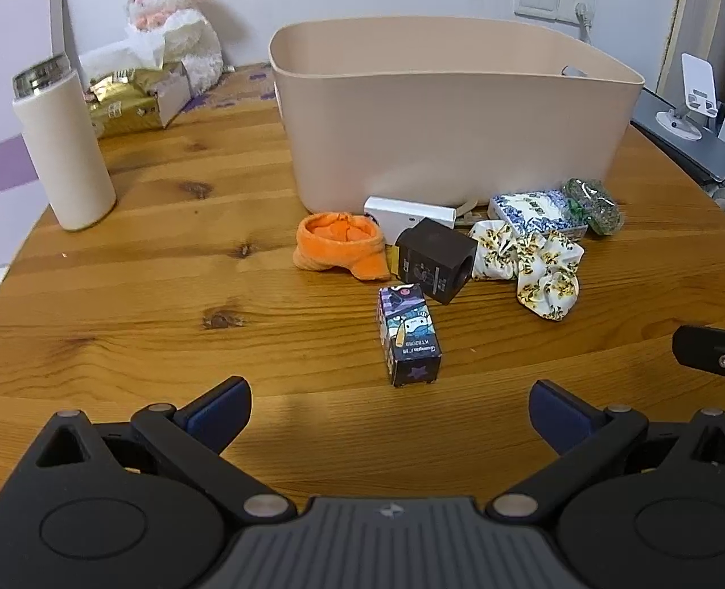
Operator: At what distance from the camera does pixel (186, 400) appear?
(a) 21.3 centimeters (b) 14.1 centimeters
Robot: a
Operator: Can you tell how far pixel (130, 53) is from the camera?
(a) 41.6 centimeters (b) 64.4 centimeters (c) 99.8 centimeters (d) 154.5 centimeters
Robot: a
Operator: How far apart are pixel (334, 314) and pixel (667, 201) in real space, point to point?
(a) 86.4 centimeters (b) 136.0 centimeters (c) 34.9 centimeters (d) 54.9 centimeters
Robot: c
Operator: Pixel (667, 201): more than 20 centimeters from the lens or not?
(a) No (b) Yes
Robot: b
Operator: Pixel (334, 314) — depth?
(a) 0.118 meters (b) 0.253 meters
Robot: b
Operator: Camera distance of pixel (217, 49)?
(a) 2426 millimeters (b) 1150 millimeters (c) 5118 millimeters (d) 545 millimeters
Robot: d
